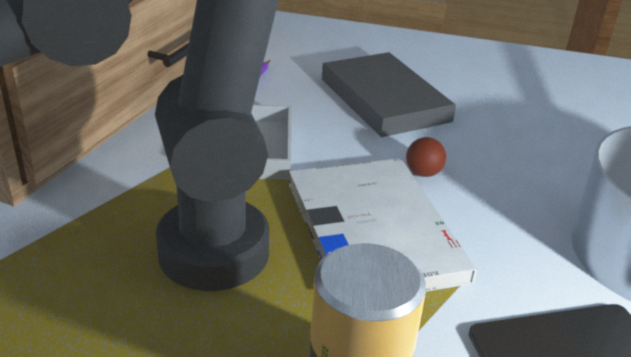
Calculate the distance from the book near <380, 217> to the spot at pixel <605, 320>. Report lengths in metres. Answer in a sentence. The actual distance between the book near <380, 217> and the spot at pixel <605, 320> is close to 0.214 m.
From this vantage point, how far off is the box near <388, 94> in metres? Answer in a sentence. The z-distance from the camera to the box near <388, 94> is 0.871 m.
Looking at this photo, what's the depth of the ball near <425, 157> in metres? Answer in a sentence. The ball near <425, 157> lies at roughly 0.743 m from the camera.
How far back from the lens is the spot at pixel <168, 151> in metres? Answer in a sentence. The camera sees the spot at pixel <168, 151> at a depth of 0.539 m.
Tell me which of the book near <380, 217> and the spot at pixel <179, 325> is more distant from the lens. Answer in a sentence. As for the book near <380, 217> and the spot at pixel <179, 325>, the farther away is the book near <380, 217>.
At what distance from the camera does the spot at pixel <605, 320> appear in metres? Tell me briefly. The spot at pixel <605, 320> sits 0.593 m from the camera.
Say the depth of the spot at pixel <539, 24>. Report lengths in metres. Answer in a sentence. From the viewpoint of this photo, the spot at pixel <539, 24> is 3.059 m away.
